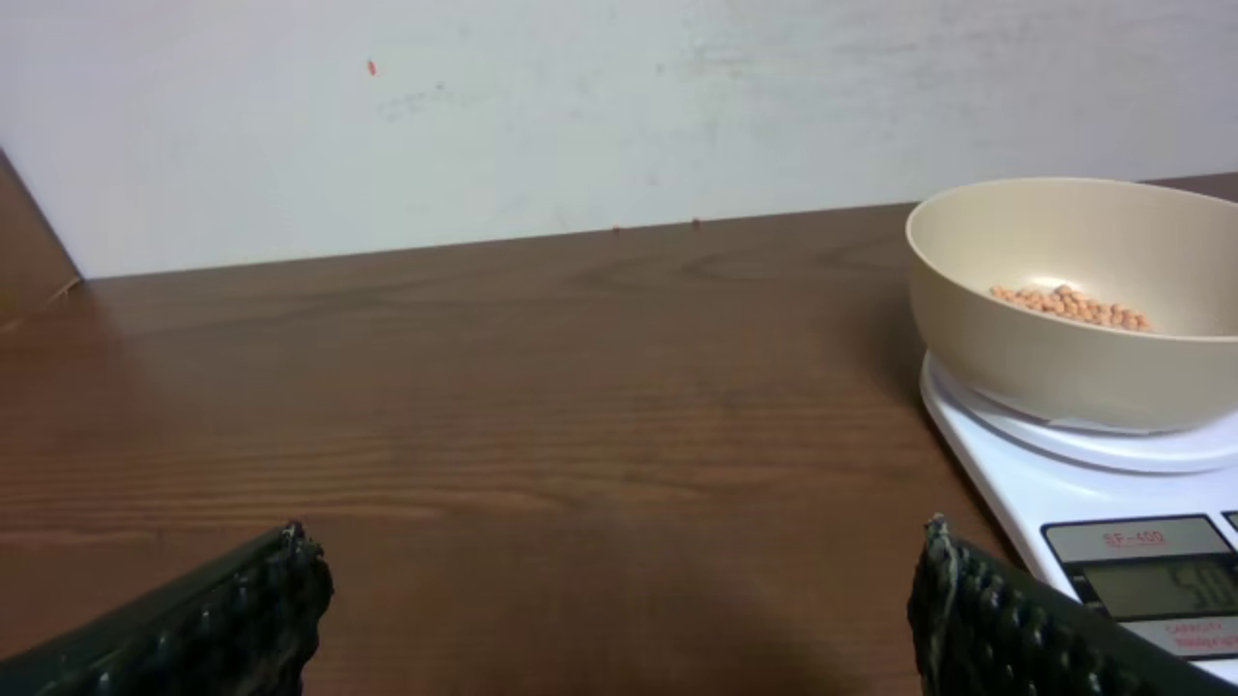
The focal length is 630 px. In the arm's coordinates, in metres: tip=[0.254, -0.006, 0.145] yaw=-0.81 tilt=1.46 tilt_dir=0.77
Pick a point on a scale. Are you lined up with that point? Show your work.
Scale: at (1115, 503)
Going straight down, the gripper lands: below the image
Gap right in the image ~ 0.192 m
Gap up in the image ~ 0.119 m
Image right, in the arm's axes = (cos(yaw), sin(yaw)) = (cos(-0.81), sin(-0.81)) = (0.689, -0.724)
Image up, in the arm's axes = (-sin(yaw), cos(yaw)) = (0.724, 0.689)
Move = gap right * image right + gap up * image up = 0.192 * (0.689, -0.724) + 0.119 * (0.724, 0.689) = (0.218, -0.057) m
Goal = tip + move = (0.254, -0.006) + (0.218, -0.057) = (0.472, -0.063) m
Length of the move = sqrt(0.218**2 + (-0.057)**2) = 0.225 m
Lined up (within 0.02 m)? 0.225 >= 0.02, so no
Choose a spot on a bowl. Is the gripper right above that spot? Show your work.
Bowl: at (1132, 242)
Going straight down, the gripper lands: below the image
Gap right in the image ~ 0.266 m
Gap up in the image ~ 0.247 m
Image right, in the arm's axes = (cos(yaw), sin(yaw)) = (cos(-0.81), sin(-0.81)) = (0.689, -0.724)
Image up, in the arm's axes = (-sin(yaw), cos(yaw)) = (0.724, 0.689)
Move = gap right * image right + gap up * image up = 0.266 * (0.689, -0.724) + 0.247 * (0.724, 0.689) = (0.362, -0.022) m
Goal = tip + move = (0.254, -0.006) + (0.362, -0.022) = (0.616, -0.028) m
Length of the move = sqrt(0.362**2 + (-0.022)**2) = 0.363 m
Lined up (within 0.02 m)? 0.363 >= 0.02, so no
